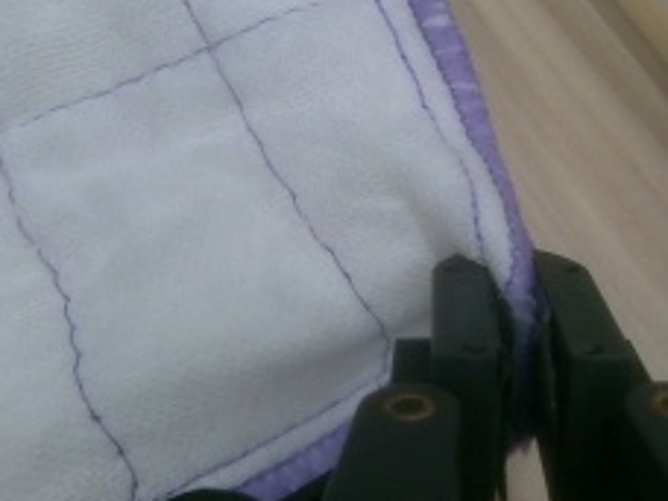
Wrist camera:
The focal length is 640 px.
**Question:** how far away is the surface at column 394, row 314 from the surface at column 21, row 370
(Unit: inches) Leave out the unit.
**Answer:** 2.2

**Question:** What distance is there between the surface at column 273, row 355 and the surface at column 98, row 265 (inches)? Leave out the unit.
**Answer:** 1.3

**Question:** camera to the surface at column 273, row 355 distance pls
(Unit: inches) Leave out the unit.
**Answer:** 3.9

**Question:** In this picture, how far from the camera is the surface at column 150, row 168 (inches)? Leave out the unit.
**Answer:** 4.5

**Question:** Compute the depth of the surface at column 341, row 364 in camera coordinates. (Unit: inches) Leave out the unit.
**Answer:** 3.9

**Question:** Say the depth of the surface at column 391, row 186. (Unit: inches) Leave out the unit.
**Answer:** 4.2

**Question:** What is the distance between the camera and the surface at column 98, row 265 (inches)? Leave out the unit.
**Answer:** 4.2

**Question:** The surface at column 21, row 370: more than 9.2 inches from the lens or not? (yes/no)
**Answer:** no

